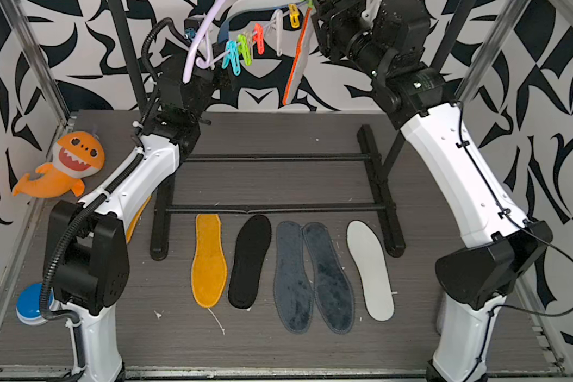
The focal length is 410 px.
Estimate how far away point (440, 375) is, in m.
0.658
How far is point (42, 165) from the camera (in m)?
1.030
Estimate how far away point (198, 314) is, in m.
0.868
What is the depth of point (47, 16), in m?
1.030
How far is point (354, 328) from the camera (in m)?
0.851
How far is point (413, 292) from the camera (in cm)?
89.5
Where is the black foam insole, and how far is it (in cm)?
(254, 238), 97.9 cm
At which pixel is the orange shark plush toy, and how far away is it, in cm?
(77, 155), 102.4 cm
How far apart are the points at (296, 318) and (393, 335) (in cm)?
20.4
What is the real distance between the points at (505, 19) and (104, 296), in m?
1.091
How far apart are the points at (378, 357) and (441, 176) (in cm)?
46.4
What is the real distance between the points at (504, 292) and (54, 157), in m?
0.968
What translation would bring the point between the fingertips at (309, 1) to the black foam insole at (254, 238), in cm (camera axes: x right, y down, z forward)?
-8.5, 46.0, 27.2
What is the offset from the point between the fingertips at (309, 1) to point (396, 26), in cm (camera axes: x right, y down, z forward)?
8.4, 9.9, -17.2
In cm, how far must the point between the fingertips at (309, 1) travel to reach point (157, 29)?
28.3
